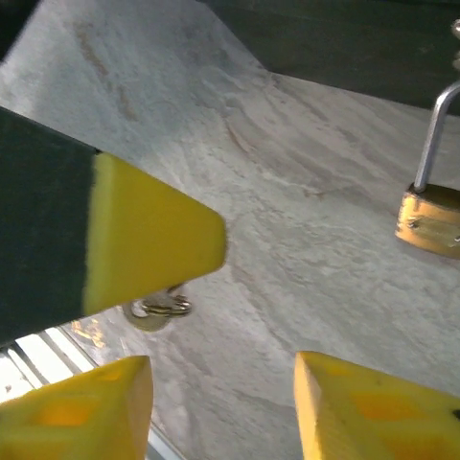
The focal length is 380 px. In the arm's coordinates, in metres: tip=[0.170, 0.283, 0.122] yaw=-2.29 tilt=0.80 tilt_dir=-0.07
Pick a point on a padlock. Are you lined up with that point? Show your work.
Padlock: pixel (443, 219)
Spot straight below the gripper: (338, 330)
Error right in the image ≈ 0.050 m
Error up in the image ≈ 0.045 m
Image right, in the arm's axes = (cos(yaw), sin(yaw)) = (cos(-2.29), sin(-2.29)) = (-0.659, -0.752)
Image up, in the arm's axes = (-sin(yaw), cos(yaw)) = (0.752, -0.659)
Move = error right × image right + error up × image up = 0.050 × (-0.659, -0.752) + 0.045 × (0.752, -0.659) = (0.001, -0.067) m
Goal = tip + move = (0.170, 0.283) + (0.001, -0.067) = (0.171, 0.216) m
Length of the move = √(0.001² + (-0.067)²) = 0.067 m
Lined up (within 0.02 m)? 0.067 ≥ 0.02, so no
